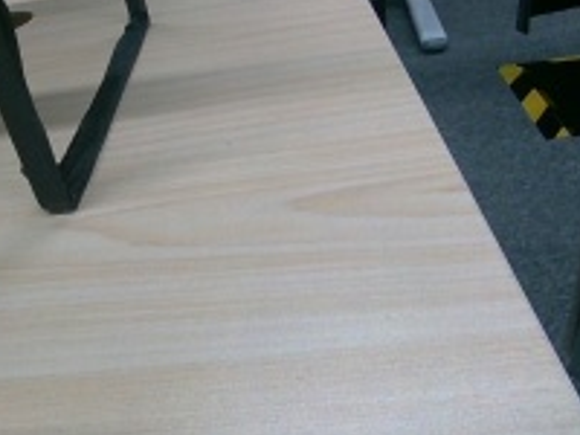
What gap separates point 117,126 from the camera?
0.279m

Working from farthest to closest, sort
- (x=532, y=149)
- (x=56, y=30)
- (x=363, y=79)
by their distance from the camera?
(x=532, y=149), (x=56, y=30), (x=363, y=79)

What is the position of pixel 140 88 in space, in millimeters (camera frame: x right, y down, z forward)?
(-75, -65, 308)

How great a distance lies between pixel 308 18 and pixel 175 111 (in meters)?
0.115

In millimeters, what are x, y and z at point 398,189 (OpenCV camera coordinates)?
(36, -9, 218)

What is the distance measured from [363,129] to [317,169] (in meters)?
0.033

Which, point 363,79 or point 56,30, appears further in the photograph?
point 56,30

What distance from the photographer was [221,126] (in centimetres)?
26.8

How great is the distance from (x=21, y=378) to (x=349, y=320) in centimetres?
9.1

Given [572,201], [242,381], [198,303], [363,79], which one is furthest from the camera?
[572,201]

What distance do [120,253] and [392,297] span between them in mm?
89

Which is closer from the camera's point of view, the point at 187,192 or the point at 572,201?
the point at 187,192

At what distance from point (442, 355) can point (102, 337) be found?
9.1cm

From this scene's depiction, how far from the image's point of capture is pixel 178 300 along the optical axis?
7.32 inches

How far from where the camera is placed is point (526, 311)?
17.1cm

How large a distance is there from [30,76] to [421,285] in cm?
25.9

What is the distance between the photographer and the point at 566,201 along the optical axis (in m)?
1.167

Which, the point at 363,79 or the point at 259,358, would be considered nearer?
the point at 259,358

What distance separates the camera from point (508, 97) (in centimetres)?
146.9

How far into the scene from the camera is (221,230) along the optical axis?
211 mm

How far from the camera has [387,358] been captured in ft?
0.537

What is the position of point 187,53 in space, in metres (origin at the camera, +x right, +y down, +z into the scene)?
(-0.056, -0.089, 0.337)

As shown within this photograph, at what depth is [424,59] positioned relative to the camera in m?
1.673
